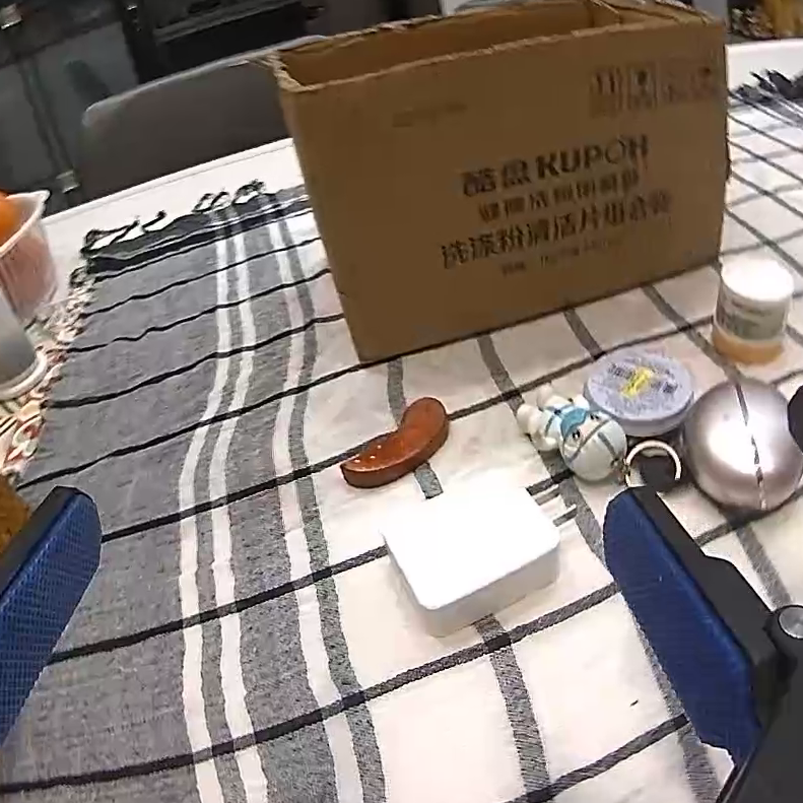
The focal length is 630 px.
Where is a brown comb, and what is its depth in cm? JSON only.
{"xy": [398, 457], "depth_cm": 26.2}
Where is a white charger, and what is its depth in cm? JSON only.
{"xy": [470, 560], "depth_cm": 19.5}
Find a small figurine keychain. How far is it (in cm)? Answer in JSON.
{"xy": [571, 427], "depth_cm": 23.2}
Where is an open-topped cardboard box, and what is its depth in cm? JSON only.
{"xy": [513, 175], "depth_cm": 28.1}
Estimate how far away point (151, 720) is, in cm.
18.4
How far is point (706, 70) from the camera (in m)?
0.263
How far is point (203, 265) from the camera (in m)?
0.484
